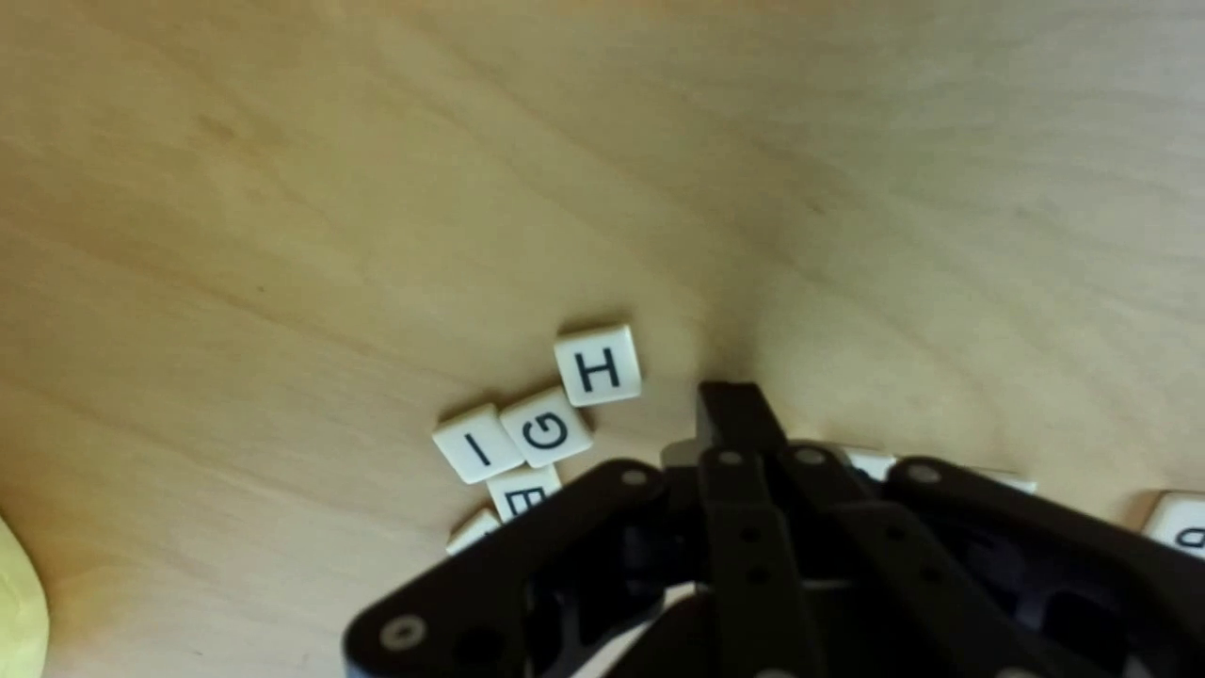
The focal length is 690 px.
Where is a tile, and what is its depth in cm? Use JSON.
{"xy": [596, 351], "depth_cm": 16.5}
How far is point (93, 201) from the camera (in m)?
0.16
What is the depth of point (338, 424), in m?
0.18
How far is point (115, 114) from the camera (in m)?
0.15
